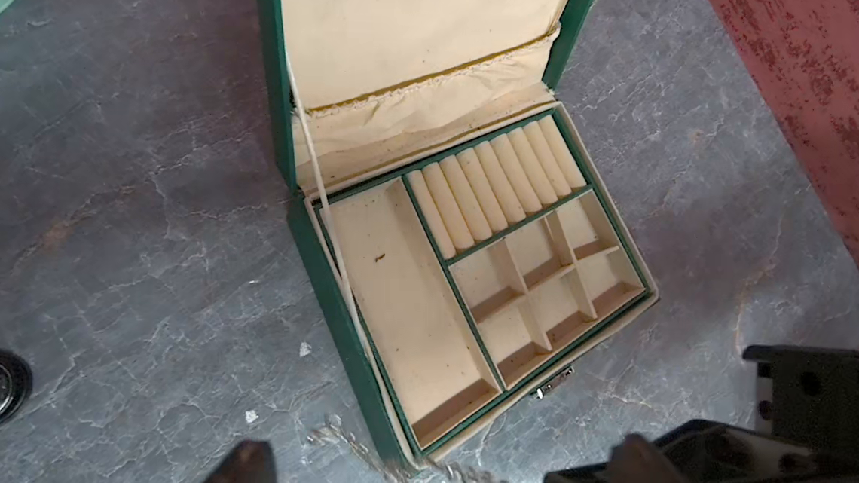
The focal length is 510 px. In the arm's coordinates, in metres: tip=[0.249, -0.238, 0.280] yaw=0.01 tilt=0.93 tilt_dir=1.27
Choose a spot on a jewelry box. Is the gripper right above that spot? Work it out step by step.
Jewelry box: pixel (337, 295)
Spot straight below the gripper: (283, 419)
Gap right in the picture ~ 0.020 m
Gap up in the picture ~ 0.066 m
Picture right, in the arm's axes = (cos(yaw), sin(yaw)) = (cos(0.01), sin(0.01)) = (1.000, 0.010)
Picture up, in the arm's axes = (-sin(yaw), cos(yaw)) = (-0.010, 1.000)
Move = gap right * picture right + gap up * picture up = 0.020 * (1.000, 0.010) + 0.066 * (-0.010, 1.000) = (0.019, 0.066) m
Goal = tip + move = (0.249, -0.238) + (0.019, 0.066) = (0.268, -0.172) m
Distance to move = sqrt(0.019**2 + 0.066**2) = 0.069 m
Lined up (within 0.02 m)? 0.069 >= 0.02, so no
